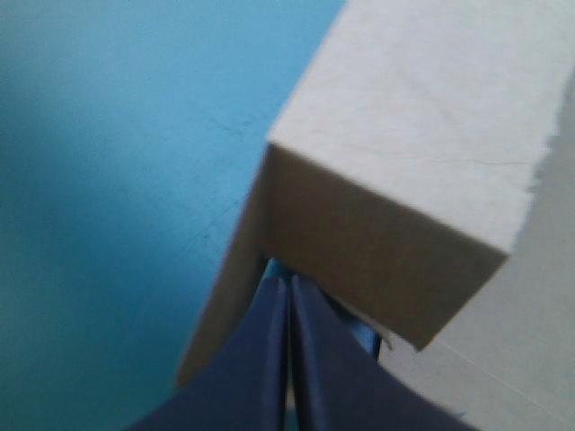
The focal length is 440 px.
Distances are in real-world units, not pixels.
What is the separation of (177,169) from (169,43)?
0.418ft

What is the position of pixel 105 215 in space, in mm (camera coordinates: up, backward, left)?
(-19, -384, 153)

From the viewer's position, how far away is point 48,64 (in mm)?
425

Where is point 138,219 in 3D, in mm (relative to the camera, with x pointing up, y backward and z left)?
(-22, -382, 124)

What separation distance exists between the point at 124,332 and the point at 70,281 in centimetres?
6.3

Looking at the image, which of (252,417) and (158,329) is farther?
(158,329)

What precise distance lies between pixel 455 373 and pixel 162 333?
0.752ft

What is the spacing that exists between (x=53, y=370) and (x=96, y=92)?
0.242 m

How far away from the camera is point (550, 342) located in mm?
347

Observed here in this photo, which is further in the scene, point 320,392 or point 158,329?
point 158,329

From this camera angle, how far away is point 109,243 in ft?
1.237

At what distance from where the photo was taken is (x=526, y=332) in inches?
13.75

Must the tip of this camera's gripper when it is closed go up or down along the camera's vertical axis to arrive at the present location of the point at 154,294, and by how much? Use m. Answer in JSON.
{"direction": "down", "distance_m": 0.052}

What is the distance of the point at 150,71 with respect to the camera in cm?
42.0

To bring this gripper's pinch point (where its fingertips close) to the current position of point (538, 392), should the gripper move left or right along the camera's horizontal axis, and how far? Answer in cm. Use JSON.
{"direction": "right", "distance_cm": 19.0}

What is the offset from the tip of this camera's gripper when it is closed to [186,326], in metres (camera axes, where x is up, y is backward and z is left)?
(-0.075, -0.237, 0.079)

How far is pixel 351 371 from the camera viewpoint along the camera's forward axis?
74 mm

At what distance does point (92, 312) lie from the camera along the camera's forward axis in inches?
14.23

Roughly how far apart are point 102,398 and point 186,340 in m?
0.074

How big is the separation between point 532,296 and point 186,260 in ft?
0.919

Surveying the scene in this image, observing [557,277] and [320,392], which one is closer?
[320,392]

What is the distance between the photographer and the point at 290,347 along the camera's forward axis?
0.110 m

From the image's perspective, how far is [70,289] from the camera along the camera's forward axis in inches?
14.45

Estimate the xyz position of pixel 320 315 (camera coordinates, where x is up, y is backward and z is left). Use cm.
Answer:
(-2.6, -9.4, -0.8)

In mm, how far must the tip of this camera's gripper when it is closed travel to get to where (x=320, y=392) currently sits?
51
